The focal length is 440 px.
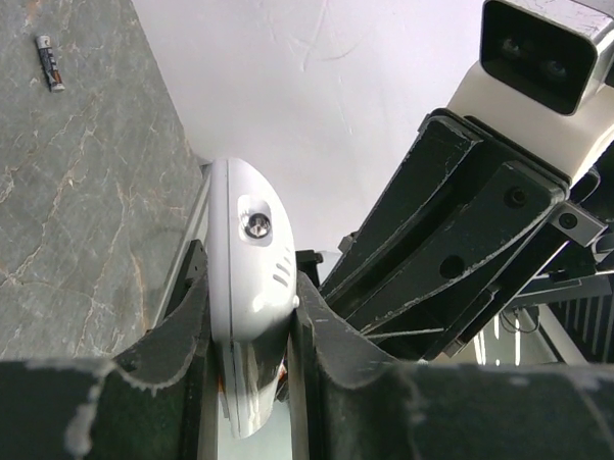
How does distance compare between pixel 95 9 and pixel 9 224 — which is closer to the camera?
pixel 9 224

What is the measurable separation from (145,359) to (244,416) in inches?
1.92

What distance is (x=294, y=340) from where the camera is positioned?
0.096 m

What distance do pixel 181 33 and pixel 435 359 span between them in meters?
0.576

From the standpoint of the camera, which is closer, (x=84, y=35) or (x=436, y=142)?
(x=436, y=142)

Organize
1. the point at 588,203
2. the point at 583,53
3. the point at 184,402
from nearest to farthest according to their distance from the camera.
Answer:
the point at 184,402 → the point at 583,53 → the point at 588,203

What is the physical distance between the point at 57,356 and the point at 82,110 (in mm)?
211

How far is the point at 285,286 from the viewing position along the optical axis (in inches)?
3.87

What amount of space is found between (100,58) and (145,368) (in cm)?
43.8

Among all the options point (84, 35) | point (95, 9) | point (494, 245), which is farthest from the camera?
point (95, 9)

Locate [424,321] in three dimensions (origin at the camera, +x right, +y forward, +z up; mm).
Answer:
(50, 197, -40)

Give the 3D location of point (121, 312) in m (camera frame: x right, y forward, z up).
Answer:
(-0.158, 0.360, -0.070)

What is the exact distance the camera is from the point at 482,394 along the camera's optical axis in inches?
1.33

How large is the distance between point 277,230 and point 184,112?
0.618 meters

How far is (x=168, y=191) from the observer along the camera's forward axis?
0.518 metres

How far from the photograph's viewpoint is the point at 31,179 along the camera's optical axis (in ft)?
0.931

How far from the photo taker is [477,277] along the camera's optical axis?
0.183 m

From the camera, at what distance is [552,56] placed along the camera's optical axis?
153 mm

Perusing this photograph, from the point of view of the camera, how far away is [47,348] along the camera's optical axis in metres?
0.267

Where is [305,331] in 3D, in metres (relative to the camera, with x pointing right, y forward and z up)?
(0.000, 0.093, -0.021)

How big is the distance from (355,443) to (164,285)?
0.436 meters

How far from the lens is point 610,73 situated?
155mm
